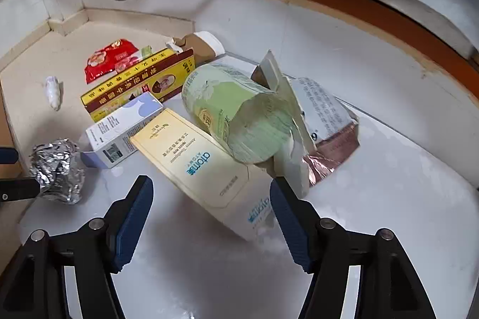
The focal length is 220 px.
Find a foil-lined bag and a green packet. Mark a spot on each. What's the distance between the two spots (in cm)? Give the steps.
Foil-lined bag: pixel (56, 169), depth ≈ 16.8 cm
Green packet: pixel (244, 114), depth ≈ 14.9 cm
Difference in the image plane ≈ 17.3 cm
Depth difference = 16.8 - 14.9 = 1.9 cm
Straight-line distance = √(difference in the image plane² + depth difference²) = √(17.3² + 1.9²) = 17.4 cm
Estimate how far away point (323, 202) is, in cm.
18.6
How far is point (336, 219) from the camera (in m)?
0.174
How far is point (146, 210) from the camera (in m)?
0.096
